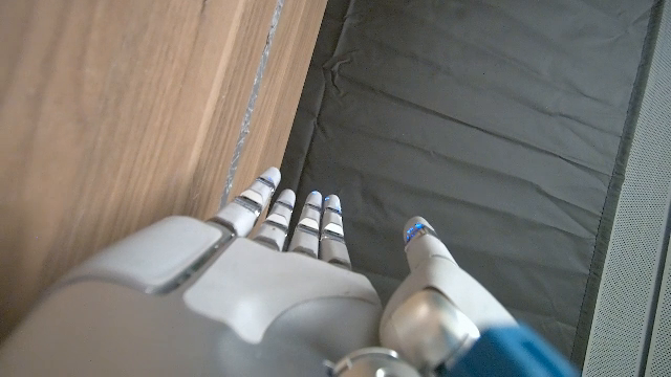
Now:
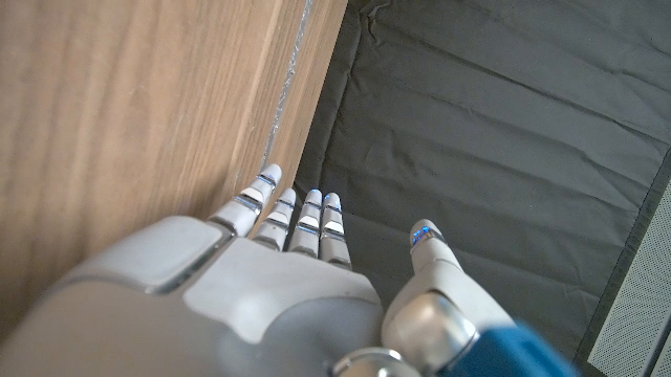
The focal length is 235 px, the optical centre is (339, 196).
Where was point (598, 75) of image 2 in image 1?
[539, 118]
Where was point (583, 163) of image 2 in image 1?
[539, 196]
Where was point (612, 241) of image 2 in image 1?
[577, 269]
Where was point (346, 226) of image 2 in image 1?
hidden
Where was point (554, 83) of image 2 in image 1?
[503, 125]
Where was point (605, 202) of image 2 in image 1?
[564, 231]
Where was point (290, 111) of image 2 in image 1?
[249, 165]
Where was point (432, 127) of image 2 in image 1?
[398, 168]
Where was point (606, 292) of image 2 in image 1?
[581, 321]
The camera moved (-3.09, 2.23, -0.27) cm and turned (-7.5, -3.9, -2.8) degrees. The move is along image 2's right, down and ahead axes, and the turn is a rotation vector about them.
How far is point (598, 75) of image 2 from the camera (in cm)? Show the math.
In image 1: (539, 118)
Lens distortion: small, but non-square pixels can throw off triangulation
Estimated depth: about 52.5 cm
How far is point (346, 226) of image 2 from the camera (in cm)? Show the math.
In image 1: hidden, so can't triangulate
Estimated depth: about 54.7 cm
